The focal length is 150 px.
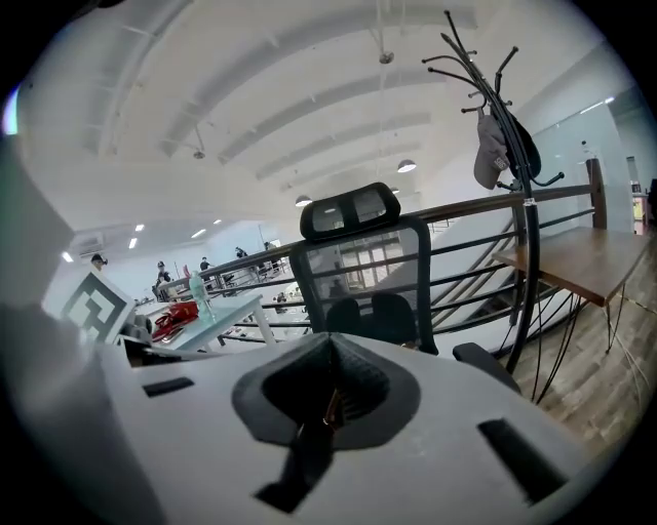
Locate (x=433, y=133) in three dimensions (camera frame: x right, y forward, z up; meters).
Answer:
(2.698, 2.894, 3.227)

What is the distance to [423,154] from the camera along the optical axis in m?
3.790

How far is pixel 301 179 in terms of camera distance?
4.765 metres

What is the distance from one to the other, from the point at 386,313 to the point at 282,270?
16.910ft

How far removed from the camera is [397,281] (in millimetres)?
492

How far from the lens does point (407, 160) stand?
313.1 cm

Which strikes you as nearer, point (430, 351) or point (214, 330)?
point (430, 351)

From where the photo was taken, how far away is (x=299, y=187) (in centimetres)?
511.2

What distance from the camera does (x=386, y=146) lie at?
3.688 metres

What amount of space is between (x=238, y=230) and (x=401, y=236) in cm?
648.8

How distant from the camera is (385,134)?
3.293m

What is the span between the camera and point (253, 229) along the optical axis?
5.756m

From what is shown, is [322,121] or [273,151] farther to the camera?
[273,151]

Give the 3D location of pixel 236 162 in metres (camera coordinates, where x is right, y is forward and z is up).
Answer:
(-2.476, 3.375, 2.557)

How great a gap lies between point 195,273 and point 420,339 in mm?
1039

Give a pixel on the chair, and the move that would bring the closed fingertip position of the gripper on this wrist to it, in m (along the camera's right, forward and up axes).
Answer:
(370, 267), offset (0.147, 0.417, 0.022)

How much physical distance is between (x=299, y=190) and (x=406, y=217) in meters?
5.468
